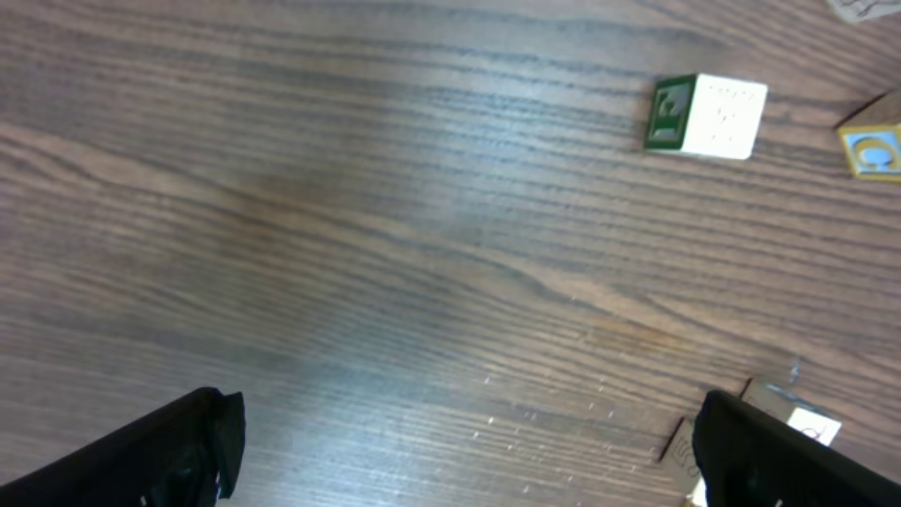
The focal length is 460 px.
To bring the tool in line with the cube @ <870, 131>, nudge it right.
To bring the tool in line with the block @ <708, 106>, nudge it right.
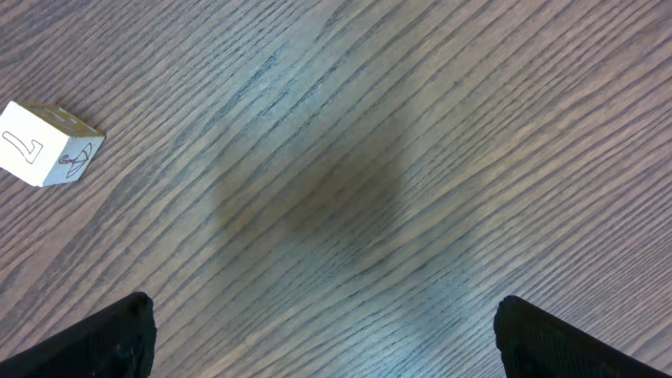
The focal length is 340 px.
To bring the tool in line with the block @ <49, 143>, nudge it left.
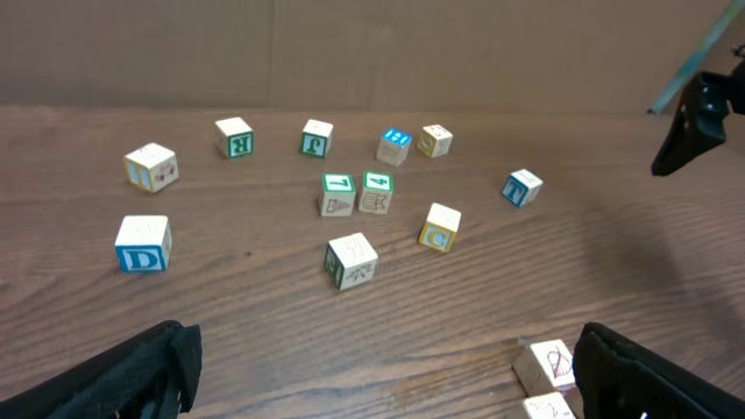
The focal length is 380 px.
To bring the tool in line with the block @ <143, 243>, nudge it left.
